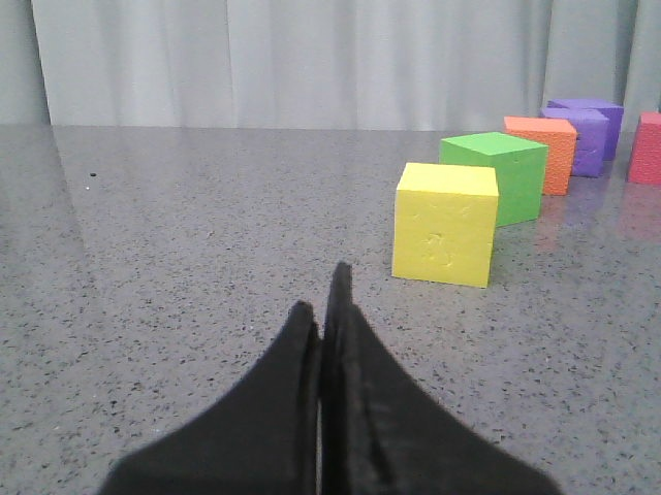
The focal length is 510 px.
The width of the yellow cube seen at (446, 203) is 5.9 cm.
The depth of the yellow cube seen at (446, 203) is 30.4 cm.
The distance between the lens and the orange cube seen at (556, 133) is 45.5 cm.
